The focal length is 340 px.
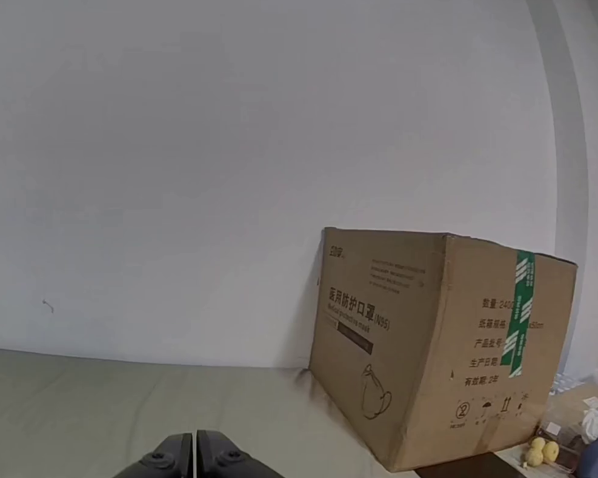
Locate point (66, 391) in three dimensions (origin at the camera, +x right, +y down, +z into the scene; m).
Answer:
(-0.586, 0.391, 0.681)

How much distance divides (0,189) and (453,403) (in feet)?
4.691

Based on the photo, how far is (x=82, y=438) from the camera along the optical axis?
515 millimetres

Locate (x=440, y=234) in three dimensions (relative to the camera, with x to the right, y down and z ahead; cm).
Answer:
(27.2, -1.4, 64.0)

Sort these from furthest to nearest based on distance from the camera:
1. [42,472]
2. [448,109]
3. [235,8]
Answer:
[448,109]
[235,8]
[42,472]

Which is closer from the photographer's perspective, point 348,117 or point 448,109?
point 348,117

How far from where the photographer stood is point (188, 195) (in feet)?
3.445

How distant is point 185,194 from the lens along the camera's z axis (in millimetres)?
1047

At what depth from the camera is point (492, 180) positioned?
1.438 metres

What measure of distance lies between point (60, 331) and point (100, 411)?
0.443 meters

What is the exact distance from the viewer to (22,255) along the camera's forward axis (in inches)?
34.24

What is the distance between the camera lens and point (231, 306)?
110.5 centimetres

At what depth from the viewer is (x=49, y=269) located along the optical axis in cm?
90.4

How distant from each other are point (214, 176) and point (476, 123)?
1.165 m

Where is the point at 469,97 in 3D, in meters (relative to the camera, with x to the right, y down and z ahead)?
(0.787, -0.629, 1.388)

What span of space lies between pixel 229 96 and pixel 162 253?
568 millimetres

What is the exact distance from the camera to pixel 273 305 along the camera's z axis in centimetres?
115.1

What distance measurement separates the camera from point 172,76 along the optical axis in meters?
1.020

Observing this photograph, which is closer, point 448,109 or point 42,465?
point 42,465

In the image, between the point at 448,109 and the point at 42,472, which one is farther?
the point at 448,109

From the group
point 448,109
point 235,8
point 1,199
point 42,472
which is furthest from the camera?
point 448,109

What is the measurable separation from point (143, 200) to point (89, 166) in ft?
0.711

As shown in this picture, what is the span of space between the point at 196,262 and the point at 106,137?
0.505 meters
